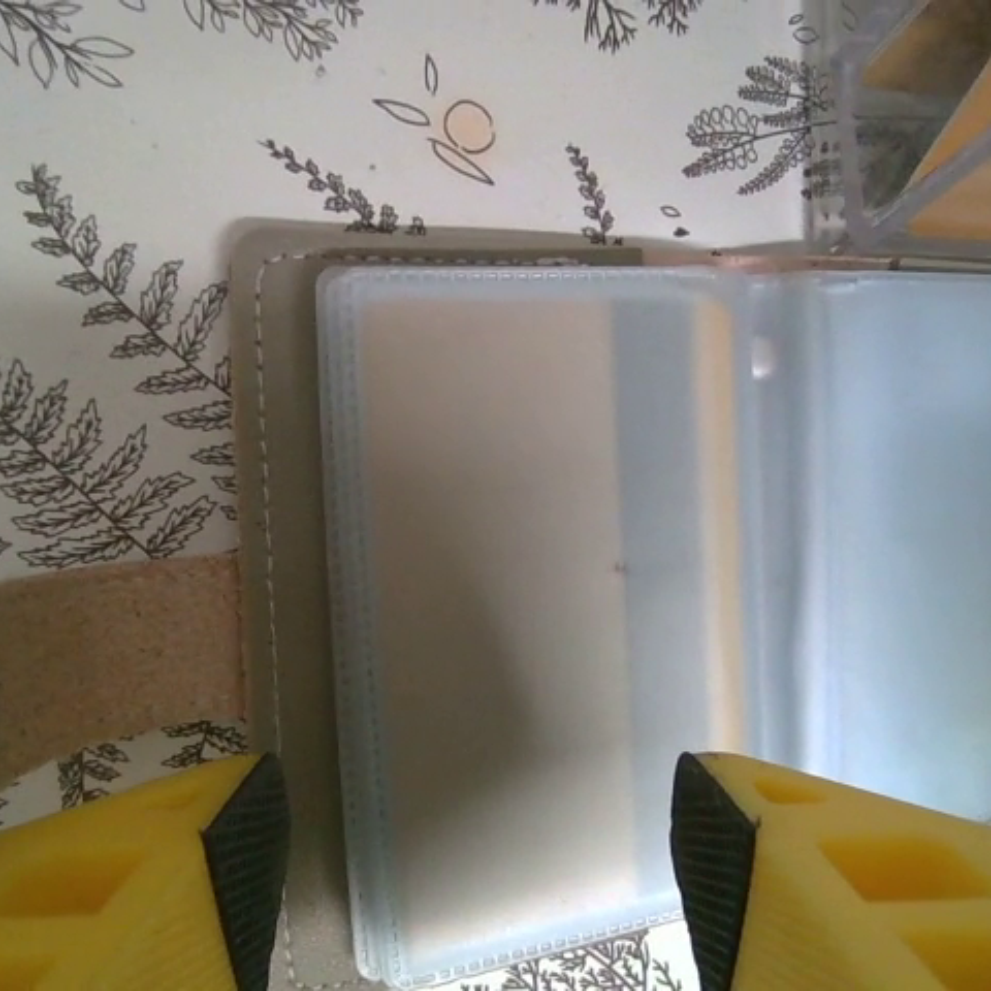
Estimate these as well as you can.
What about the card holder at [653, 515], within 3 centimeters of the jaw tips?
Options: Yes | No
No
